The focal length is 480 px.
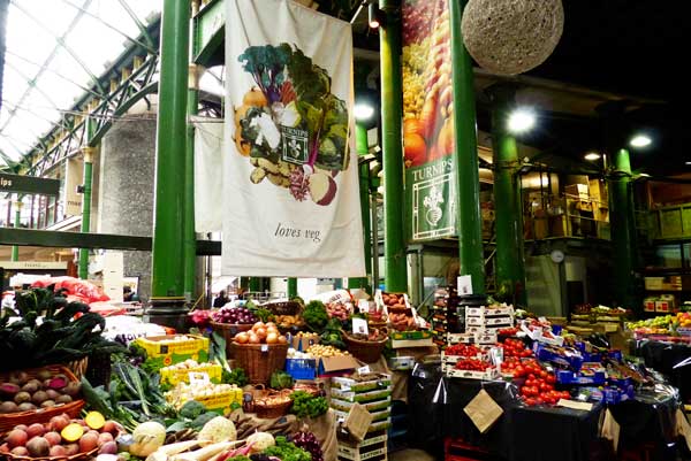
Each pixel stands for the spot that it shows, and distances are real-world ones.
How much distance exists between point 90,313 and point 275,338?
1.67m

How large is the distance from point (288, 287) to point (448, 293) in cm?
497

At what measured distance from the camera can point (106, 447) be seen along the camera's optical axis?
221 centimetres

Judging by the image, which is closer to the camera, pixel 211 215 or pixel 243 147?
pixel 243 147

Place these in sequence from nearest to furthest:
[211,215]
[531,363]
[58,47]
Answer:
[531,363], [211,215], [58,47]

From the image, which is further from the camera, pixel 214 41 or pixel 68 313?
pixel 214 41

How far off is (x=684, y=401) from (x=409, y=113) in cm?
592

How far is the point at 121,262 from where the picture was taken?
30.1 ft

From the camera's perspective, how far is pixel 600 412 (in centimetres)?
417

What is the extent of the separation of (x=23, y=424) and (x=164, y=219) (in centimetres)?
310

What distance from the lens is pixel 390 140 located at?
812 centimetres

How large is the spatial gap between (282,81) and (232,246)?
2.07 meters

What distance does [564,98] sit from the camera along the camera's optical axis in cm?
1430

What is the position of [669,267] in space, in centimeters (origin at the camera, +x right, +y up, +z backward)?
(1057, -120, -1570)

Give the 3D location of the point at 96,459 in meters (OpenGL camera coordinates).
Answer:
(-1.11, -1.02, -2.14)

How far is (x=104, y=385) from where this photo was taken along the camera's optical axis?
3129mm

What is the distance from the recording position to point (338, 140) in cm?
612

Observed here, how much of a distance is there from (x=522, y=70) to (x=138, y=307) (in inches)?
310

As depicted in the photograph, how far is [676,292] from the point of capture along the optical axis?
15172 mm

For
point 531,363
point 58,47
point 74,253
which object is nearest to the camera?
point 531,363

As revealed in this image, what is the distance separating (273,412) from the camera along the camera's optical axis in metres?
3.71

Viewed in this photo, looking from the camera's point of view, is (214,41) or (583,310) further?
(583,310)

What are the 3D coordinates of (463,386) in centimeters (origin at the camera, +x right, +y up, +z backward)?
(115, -153, -471)
